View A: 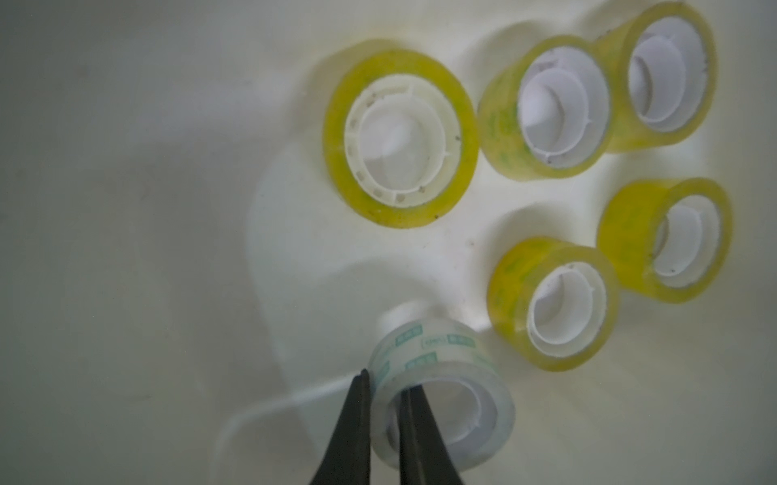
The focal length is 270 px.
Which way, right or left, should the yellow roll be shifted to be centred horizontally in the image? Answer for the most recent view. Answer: left
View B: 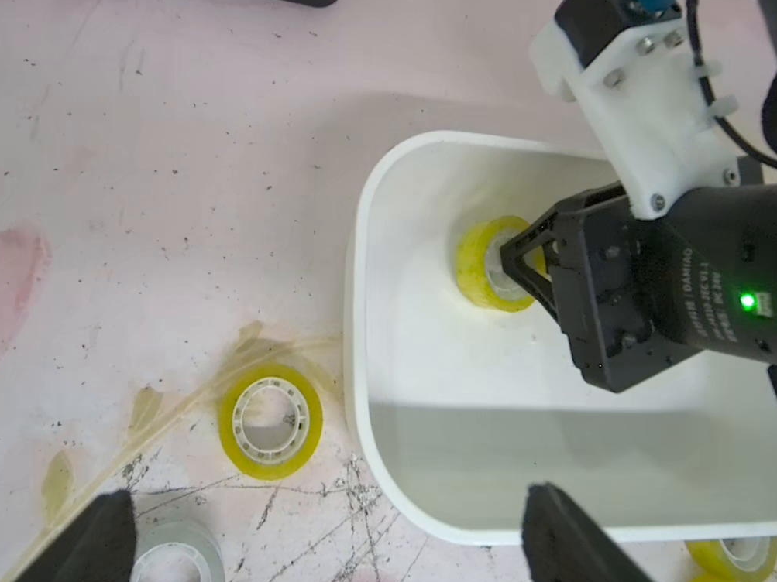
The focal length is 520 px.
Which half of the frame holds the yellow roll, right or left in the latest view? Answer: left
